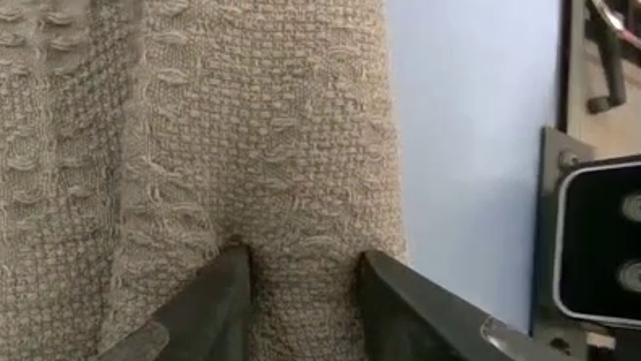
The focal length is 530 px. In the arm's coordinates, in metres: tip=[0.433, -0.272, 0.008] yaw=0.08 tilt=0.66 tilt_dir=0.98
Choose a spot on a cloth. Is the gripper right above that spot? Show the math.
Cloth: at (59, 75)
Where the gripper would land: (300, 278)
Error right in the image ≈ -0.047 m
Error up in the image ≈ 0.047 m
Image right, in the arm's axes = (cos(yaw), sin(yaw)) = (cos(0.08), sin(0.08)) = (0.997, 0.080)
Image up, in the arm's axes = (-sin(yaw), cos(yaw)) = (-0.080, 0.997)
Move = error right * image right + error up * image up = -0.047 * (0.997, 0.080) + 0.047 * (-0.080, 0.997) = (-0.051, 0.043) m
Goal = tip + move = (0.433, -0.272) + (-0.051, 0.043) = (0.382, -0.229) m
Length of the move = sqrt((-0.051)^2 + 0.043^2) = 0.067 m
Lined up (within 0.02 m)? 0.067 >= 0.02, so no
